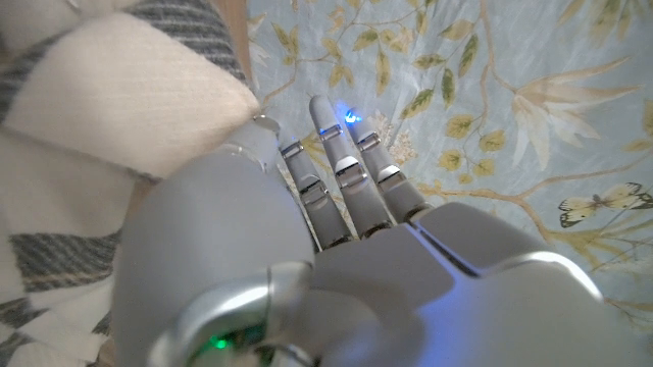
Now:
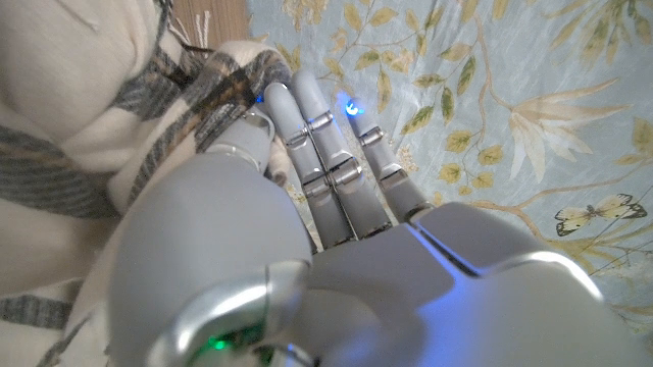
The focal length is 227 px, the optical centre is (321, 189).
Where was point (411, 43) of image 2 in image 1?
[411, 21]
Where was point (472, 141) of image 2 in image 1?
[474, 126]
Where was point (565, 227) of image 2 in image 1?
[569, 218]
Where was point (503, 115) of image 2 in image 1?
[506, 98]
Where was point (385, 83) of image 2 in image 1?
[384, 64]
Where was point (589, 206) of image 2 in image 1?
[595, 196]
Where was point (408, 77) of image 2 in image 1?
[408, 58]
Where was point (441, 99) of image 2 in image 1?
[441, 81]
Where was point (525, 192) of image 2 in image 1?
[528, 180]
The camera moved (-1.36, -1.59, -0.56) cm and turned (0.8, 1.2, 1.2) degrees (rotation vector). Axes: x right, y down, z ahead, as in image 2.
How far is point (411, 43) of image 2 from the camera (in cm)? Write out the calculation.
In image 1: (411, 21)
Lens distortion: small, but non-square pixels can throw off triangulation
Estimated depth ≈ 27.7 cm
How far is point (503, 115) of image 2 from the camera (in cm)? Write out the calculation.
In image 1: (506, 98)
Lens distortion: small, but non-square pixels can throw off triangulation
Estimated depth ≈ 28.2 cm
